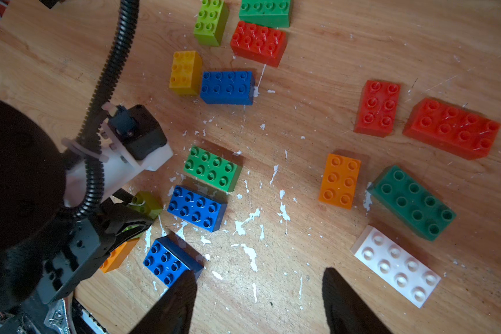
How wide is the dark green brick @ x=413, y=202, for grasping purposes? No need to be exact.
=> 0.04 meters
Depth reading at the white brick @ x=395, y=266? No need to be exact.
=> 0.18 meters
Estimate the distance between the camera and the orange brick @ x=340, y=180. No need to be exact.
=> 0.20 meters
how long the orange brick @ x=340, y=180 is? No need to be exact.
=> 0.05 meters
